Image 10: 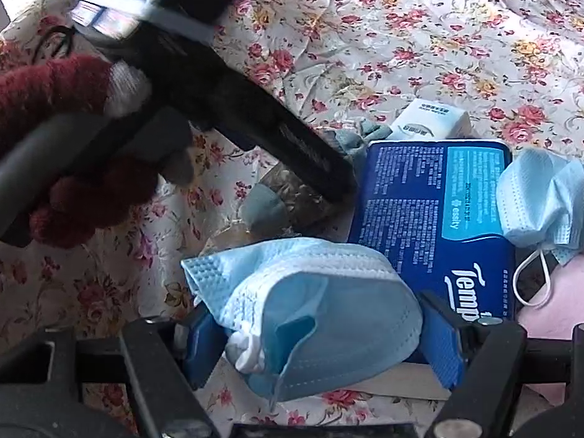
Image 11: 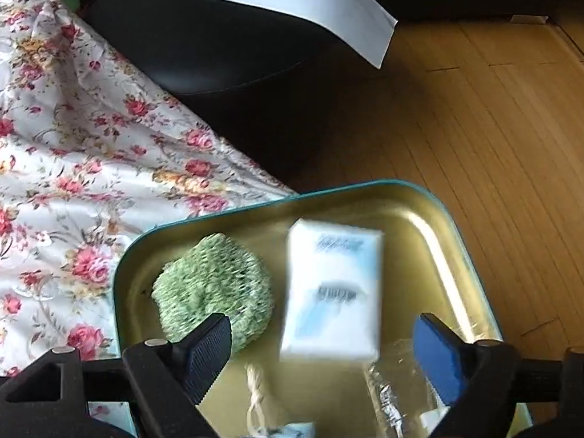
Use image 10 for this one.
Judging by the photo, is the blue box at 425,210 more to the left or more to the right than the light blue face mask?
right
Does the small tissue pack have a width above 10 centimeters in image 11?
no
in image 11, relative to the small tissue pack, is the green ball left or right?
left
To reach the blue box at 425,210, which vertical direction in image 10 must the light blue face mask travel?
up
